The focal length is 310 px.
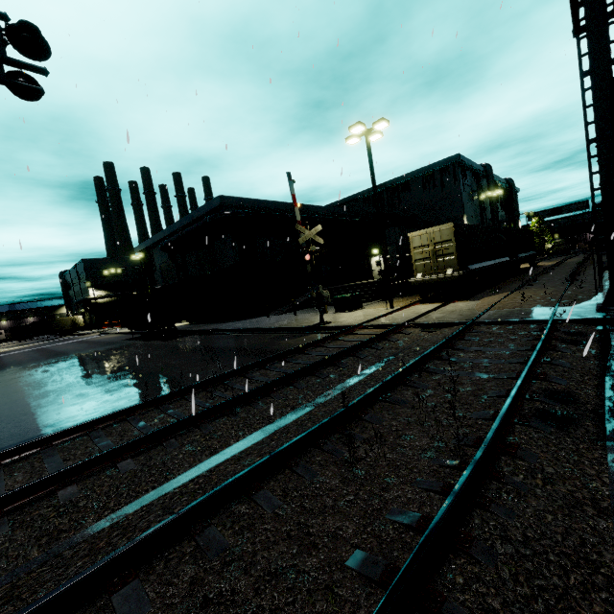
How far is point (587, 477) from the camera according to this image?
3.12 meters

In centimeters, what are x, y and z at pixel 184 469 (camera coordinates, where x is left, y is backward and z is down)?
(181, -454, 241)

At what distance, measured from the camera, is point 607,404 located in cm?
445

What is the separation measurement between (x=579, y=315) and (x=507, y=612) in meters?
9.65

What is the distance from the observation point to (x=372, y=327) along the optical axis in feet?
42.8

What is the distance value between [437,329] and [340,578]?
31.9 feet

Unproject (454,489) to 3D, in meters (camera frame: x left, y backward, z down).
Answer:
(-1.35, -2.82, 1.68)

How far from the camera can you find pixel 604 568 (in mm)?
2250

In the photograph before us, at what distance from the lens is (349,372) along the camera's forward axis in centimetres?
779

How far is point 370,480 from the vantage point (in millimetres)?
3510

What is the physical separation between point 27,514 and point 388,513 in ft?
14.6

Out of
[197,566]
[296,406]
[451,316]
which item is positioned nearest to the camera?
[197,566]

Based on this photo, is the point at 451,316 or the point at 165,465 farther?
the point at 451,316

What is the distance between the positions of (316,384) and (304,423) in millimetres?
1963

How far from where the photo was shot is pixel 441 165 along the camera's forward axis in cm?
4119

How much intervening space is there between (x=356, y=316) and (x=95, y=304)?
67508 millimetres

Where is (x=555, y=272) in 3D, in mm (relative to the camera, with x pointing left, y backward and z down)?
(-18335, -22609, -2508)

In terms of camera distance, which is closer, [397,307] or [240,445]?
[240,445]

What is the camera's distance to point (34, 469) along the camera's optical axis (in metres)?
5.14

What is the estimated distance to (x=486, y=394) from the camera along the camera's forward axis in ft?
16.9

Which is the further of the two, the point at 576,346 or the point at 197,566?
the point at 576,346

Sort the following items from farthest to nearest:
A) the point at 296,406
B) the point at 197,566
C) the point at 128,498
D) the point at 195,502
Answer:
the point at 296,406 → the point at 128,498 → the point at 195,502 → the point at 197,566

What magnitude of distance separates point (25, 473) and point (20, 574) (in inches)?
103
